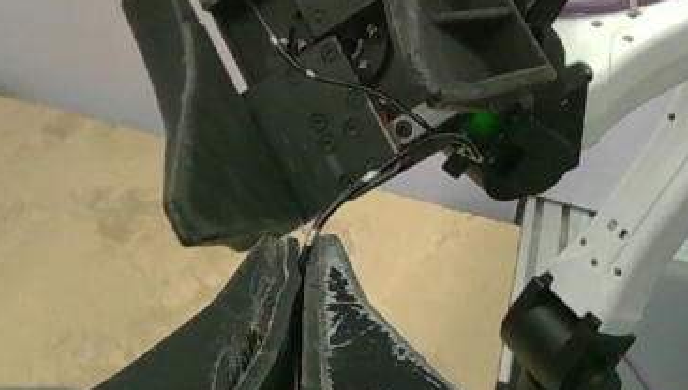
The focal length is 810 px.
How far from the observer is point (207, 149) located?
22.5cm

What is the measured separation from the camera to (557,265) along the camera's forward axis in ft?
1.984

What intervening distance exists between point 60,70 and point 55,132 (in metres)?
0.094

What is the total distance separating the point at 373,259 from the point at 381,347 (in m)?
0.751

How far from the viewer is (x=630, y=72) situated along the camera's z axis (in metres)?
0.410

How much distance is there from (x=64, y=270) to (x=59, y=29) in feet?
1.096

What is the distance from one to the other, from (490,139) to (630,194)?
246mm

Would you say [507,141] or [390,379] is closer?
[390,379]

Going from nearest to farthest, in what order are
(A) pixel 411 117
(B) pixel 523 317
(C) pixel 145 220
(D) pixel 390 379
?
(D) pixel 390 379 → (A) pixel 411 117 → (B) pixel 523 317 → (C) pixel 145 220

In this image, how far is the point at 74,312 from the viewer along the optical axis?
2.454ft

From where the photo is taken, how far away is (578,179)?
90.1 centimetres

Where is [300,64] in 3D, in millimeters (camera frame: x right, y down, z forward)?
(-15, -45, 272)

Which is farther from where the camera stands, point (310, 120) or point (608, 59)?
point (608, 59)

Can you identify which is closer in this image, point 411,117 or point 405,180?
point 411,117

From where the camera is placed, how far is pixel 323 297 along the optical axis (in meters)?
0.110

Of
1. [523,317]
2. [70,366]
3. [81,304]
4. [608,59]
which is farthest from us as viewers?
[81,304]

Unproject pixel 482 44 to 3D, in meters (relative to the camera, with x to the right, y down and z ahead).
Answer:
(0.041, -0.045, 0.235)

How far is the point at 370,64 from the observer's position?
10.62 inches

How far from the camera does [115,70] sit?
0.975 m

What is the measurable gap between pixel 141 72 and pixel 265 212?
77.6 cm

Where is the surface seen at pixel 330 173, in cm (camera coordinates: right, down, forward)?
(-0.4, -0.8, 26.8)

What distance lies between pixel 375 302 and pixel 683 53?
1.431 feet

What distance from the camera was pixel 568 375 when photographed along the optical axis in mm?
587
